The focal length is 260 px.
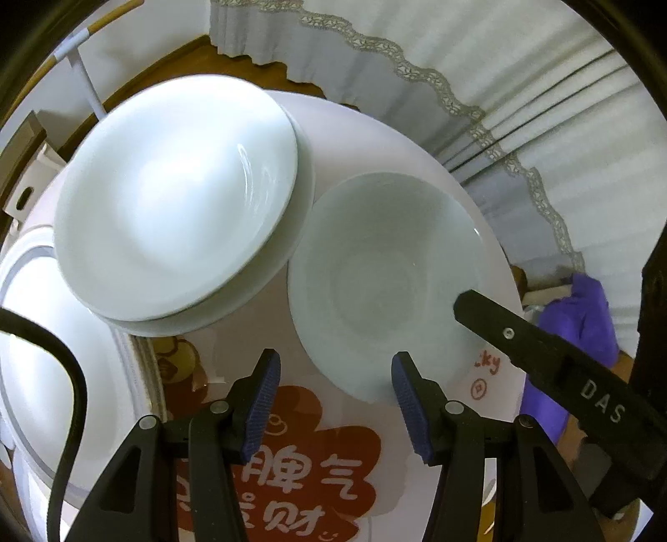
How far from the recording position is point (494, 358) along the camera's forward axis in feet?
0.73

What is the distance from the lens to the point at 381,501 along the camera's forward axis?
179 millimetres

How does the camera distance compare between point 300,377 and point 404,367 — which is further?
point 300,377

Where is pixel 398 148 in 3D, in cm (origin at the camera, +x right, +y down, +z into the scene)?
(6.2, -13.0, 21.0)

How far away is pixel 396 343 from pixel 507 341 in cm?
7.0

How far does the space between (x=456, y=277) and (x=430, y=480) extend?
0.20m

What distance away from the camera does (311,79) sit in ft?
3.06

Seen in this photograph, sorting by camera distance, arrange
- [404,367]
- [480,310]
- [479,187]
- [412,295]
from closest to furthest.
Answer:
[404,367]
[480,310]
[412,295]
[479,187]

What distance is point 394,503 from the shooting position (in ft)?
0.60

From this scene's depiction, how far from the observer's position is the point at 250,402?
0.08 meters

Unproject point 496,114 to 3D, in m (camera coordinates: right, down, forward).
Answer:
(0.551, -0.582, 0.584)

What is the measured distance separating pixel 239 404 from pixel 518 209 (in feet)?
4.14

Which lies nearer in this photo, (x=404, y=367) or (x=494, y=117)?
(x=404, y=367)

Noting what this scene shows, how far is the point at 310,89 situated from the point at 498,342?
136.2cm

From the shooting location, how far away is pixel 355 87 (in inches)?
34.60

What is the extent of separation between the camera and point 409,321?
0.542 ft

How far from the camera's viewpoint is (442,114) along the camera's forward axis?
74.9 cm

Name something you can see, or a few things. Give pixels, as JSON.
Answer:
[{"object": "single pale white bowl", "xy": [384, 284]}, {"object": "larger ringed plate", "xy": [35, 396]}]
